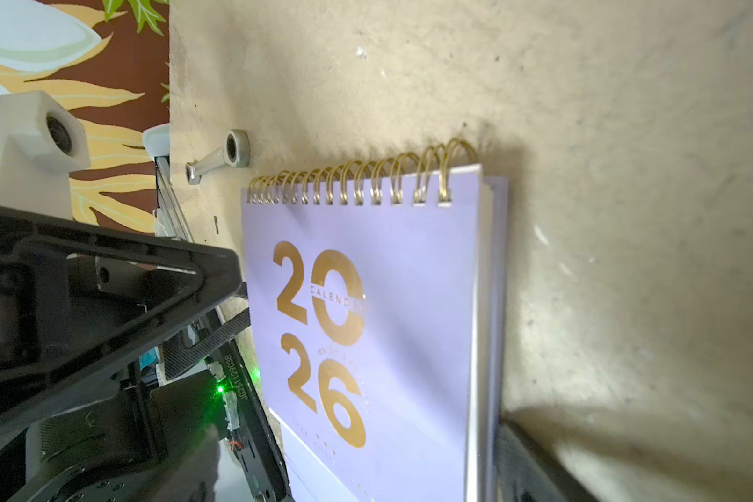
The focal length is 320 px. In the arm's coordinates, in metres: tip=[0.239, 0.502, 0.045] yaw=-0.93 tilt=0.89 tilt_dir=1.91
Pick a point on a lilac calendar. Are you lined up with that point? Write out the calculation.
Lilac calendar: pixel (374, 333)
Where the gripper would land if lowered straight down: (404, 410)
Offset right in the image ≈ -0.015 m
Offset up in the image ≈ 0.022 m
Image right, in the arm's axes = (cos(yaw), sin(yaw)) = (cos(-0.93), sin(-0.93)) = (0.598, -0.802)
Image up, in the arm's axes = (-sin(yaw), cos(yaw)) = (0.802, 0.598)
Move = offset right × image right + offset up × image up = -0.015 × (0.598, -0.802) + 0.022 × (0.802, 0.598) = (0.009, 0.025) m
Goal = tip + move = (0.239, 0.502) + (0.009, 0.025) = (0.248, 0.527) m
Length of the move = √(0.009² + 0.025²) = 0.027 m
Lined up (within 0.02 m)? 0.027 ≥ 0.02, so no
